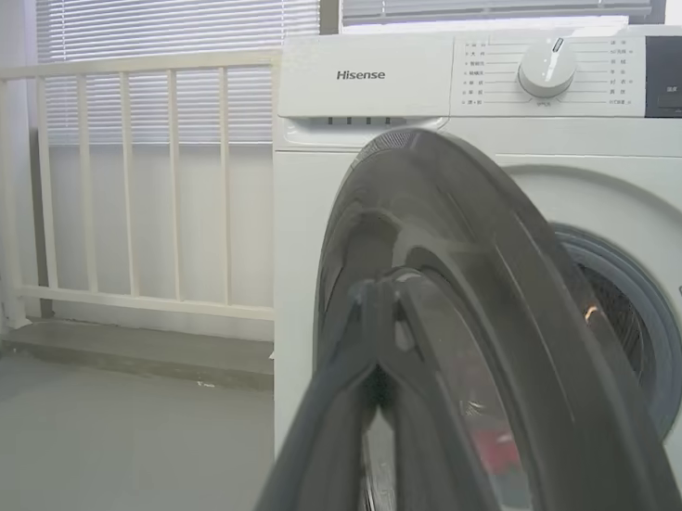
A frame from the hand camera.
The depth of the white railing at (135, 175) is 158.7 cm.
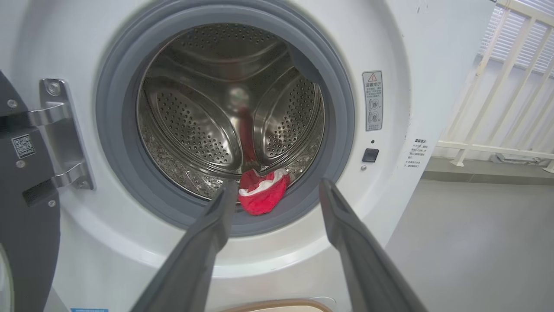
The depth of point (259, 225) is 35.1 cm.
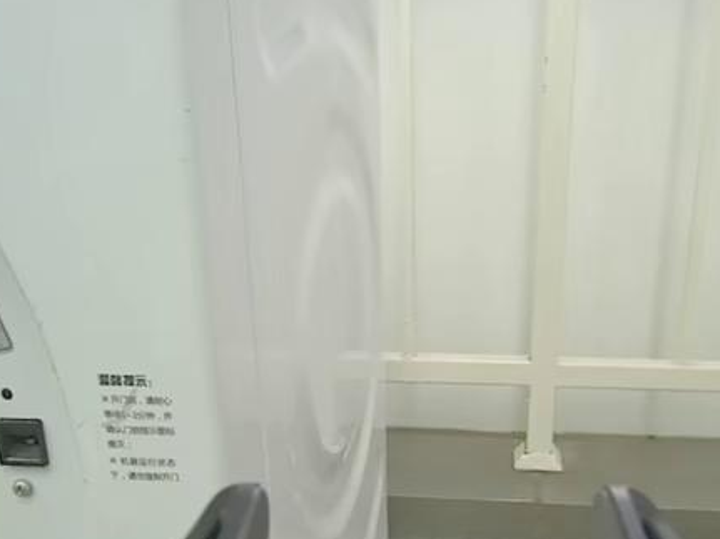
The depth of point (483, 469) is 116.3 cm.
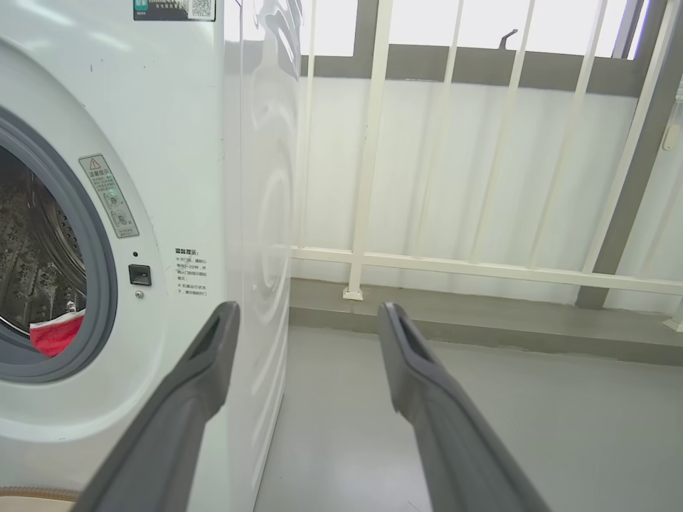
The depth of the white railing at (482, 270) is 121.6 cm.
